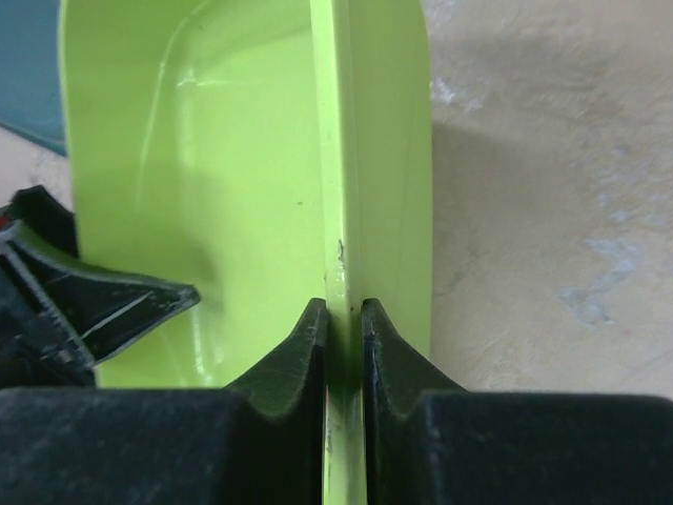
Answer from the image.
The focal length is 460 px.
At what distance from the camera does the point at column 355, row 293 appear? Roughly 0.134 m from the viewpoint.
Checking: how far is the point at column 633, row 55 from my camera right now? About 0.272 m from the camera.
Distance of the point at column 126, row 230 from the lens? 0.303 m or so.
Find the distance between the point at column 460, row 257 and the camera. Roughly 0.323 m from the viewpoint.
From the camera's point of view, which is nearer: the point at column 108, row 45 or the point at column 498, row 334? the point at column 108, row 45
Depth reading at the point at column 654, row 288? It's roughly 0.271 m from the lens.
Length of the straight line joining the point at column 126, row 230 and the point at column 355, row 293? Estimated: 0.222 m.
